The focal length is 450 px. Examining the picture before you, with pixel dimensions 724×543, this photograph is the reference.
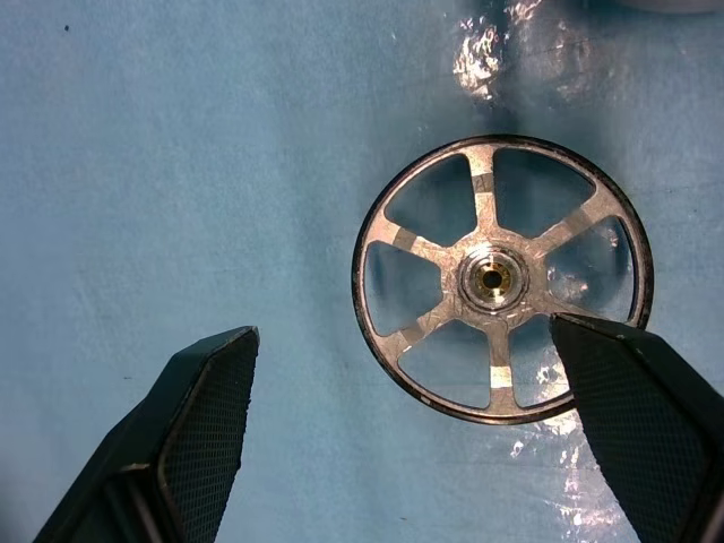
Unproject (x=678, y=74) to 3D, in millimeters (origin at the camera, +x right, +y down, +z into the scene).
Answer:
(85, -55, 118)

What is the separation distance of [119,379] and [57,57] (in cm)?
16.4

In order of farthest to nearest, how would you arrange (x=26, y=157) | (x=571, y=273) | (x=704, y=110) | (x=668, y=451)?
(x=26, y=157)
(x=571, y=273)
(x=704, y=110)
(x=668, y=451)

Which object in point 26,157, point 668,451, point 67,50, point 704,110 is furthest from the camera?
point 26,157

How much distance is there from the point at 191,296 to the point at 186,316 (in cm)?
1.2

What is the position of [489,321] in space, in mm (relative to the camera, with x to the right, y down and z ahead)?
(36, 13, 129)

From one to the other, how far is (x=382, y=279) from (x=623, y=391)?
0.342 feet

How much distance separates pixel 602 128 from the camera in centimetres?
12.8

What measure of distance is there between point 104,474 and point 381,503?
0.175 m

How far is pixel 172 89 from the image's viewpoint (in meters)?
0.177

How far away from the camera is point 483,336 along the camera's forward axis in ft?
0.537

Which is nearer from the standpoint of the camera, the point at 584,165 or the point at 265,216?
the point at 584,165

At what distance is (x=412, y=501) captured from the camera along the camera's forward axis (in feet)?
0.656

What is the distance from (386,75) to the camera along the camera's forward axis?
0.146 metres

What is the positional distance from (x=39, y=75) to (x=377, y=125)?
0.536 ft

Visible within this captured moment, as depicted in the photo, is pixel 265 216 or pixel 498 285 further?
pixel 265 216

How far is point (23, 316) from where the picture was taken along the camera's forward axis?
255mm

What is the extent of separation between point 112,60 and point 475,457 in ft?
0.733

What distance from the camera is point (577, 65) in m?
0.126

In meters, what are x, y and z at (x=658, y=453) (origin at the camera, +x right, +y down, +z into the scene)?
(0.046, 0.027, 0.068)

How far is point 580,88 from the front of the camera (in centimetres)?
12.7

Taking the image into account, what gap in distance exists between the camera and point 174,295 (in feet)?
0.692

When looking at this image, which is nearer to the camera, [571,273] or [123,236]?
[571,273]
